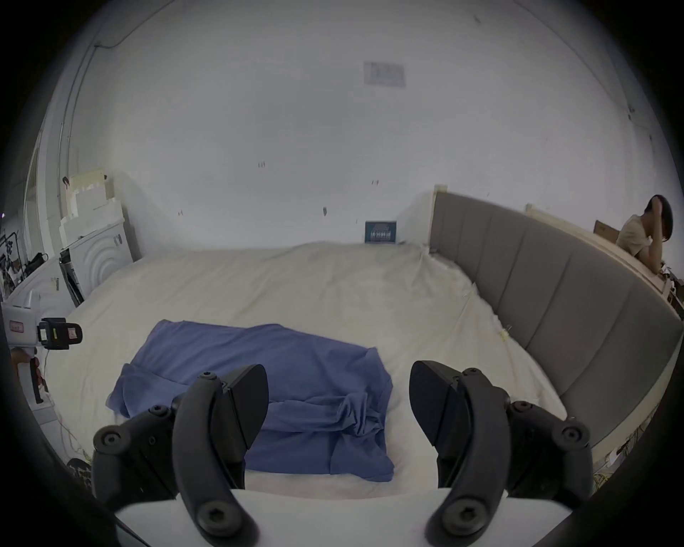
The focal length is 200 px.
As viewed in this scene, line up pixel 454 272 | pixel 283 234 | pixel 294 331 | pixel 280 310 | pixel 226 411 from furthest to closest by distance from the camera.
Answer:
pixel 283 234, pixel 454 272, pixel 280 310, pixel 294 331, pixel 226 411

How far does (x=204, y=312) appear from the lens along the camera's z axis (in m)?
0.531

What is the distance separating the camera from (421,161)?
0.937 m

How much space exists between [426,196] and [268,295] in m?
0.963

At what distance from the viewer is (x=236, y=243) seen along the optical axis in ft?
3.705

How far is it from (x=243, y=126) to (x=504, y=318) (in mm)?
1415

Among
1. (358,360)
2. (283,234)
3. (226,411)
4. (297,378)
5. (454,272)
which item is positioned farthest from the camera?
(283,234)

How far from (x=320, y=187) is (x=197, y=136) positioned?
0.854 meters

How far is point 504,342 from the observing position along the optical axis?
1.221 ft

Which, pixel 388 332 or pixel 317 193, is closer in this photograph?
pixel 388 332

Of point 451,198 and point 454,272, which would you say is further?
point 451,198

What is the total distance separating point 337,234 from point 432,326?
0.785m

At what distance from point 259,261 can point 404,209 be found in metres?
0.812

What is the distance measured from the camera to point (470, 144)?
2.833 feet

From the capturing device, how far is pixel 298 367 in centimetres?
37.0

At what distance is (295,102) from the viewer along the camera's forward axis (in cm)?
78.7

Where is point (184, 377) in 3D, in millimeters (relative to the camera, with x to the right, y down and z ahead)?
(-353, 232, 322)

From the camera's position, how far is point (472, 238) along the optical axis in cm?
61.2

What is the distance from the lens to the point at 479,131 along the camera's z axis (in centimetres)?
81.8

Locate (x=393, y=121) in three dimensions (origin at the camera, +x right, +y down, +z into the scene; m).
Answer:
(0.264, -0.794, 0.840)

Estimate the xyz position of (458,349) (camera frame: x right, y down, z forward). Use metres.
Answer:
(0.260, 0.170, 0.387)

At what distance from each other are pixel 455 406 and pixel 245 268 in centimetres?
90.0
